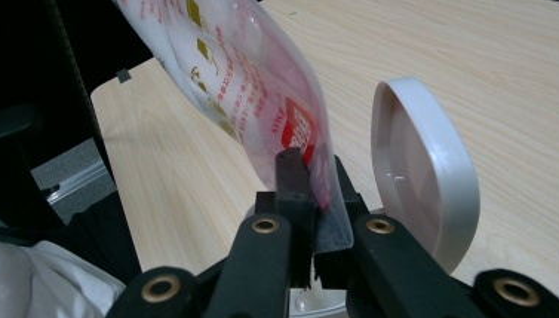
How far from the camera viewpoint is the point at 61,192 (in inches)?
52.11

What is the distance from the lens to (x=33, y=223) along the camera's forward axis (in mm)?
518

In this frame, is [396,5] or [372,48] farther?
[396,5]

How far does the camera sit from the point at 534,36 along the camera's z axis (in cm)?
38.8

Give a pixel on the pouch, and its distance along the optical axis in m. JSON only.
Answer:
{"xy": [223, 66], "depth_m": 0.141}

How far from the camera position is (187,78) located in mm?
159

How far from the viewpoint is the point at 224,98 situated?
0.152 meters

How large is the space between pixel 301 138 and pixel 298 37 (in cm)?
43.8

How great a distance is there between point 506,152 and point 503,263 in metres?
0.111

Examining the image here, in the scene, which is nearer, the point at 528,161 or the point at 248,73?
the point at 248,73

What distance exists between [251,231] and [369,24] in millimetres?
494

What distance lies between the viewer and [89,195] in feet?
4.194

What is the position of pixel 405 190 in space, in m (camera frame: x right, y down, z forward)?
(0.061, 0.015, 0.156)

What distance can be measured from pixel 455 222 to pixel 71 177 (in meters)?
1.585

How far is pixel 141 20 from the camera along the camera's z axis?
15.4 cm

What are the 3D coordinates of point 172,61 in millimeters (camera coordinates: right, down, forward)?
(-53, -48, 158)

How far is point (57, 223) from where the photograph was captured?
1.804 ft

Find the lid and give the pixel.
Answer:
(427,177)
